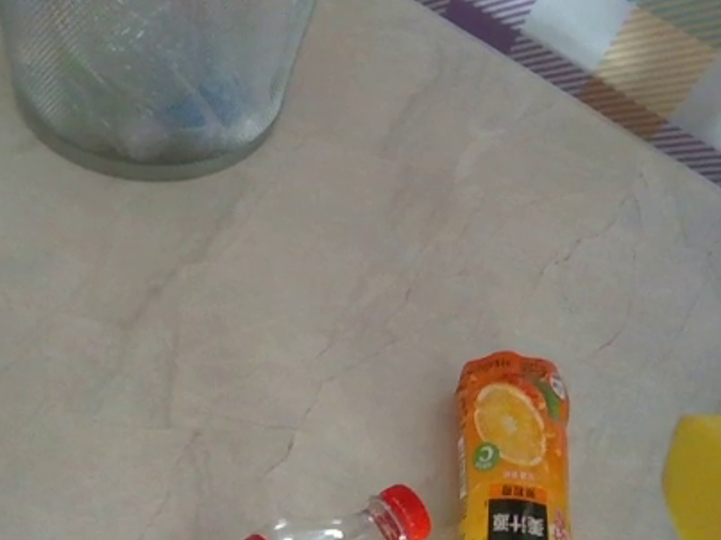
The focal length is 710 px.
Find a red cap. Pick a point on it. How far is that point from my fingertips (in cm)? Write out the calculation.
Where the fingertips would meet: pixel (312, 455), depth: about 9.3 cm
Red cap: pixel (407, 505), depth: about 34.8 cm
Ahead = object depth - fingertip depth = 34.8 - 9.3 = 25.5 cm
Right of the fingertips: about 4.9 cm
Down from the fingertips: about 12.2 cm
Distance = sqrt(ahead^2 + right^2 + down^2) = sqrt(25.5^2 + 4.9^2 + 12.2^2) = 28.7 cm
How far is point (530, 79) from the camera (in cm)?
68.4
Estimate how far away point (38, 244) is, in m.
0.457
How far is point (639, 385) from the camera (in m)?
0.477
